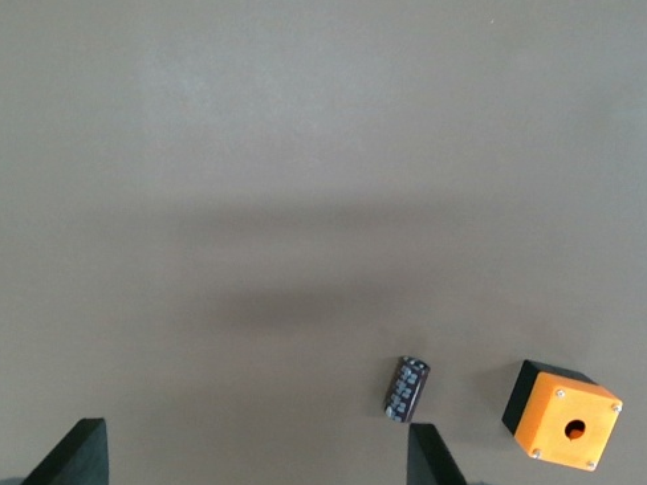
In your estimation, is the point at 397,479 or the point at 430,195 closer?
the point at 430,195

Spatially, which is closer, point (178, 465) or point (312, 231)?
point (312, 231)

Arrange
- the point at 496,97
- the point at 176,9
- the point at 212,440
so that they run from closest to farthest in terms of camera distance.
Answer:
the point at 176,9, the point at 496,97, the point at 212,440

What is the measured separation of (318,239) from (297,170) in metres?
0.071

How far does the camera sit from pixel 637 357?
0.563 meters

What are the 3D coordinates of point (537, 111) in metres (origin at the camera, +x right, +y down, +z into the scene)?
(0.205, -0.125, 0.503)

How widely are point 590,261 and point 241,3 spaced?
42.7 cm

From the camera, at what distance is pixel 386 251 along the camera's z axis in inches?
20.33

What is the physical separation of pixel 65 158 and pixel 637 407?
651 millimetres

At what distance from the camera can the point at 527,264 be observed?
0.532 meters

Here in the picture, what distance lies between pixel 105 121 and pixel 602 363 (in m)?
0.566

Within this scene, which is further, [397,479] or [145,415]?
[397,479]

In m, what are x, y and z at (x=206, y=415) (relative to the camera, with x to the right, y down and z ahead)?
(-0.124, 0.183, 0.533)

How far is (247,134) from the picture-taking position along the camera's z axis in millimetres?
482

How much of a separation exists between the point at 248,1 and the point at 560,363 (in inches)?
18.96

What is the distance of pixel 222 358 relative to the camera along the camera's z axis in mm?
523

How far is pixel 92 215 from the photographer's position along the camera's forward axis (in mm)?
483

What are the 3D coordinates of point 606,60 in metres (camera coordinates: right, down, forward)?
(0.268, -0.173, 0.500)

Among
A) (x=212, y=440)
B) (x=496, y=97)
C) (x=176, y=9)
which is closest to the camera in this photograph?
(x=176, y=9)

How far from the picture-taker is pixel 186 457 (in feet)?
1.775

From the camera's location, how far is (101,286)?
0.497 m

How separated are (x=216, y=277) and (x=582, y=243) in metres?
0.372

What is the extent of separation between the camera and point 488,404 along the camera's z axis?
22.03 inches
